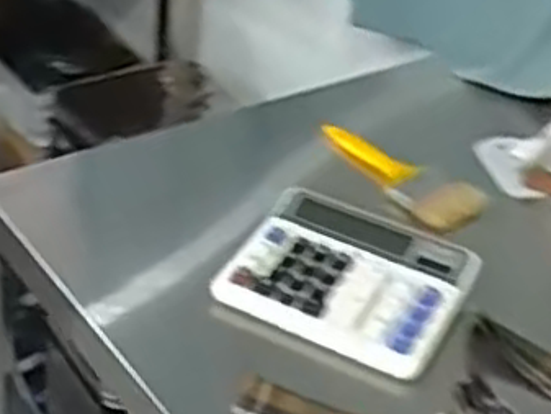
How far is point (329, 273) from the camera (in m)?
0.90
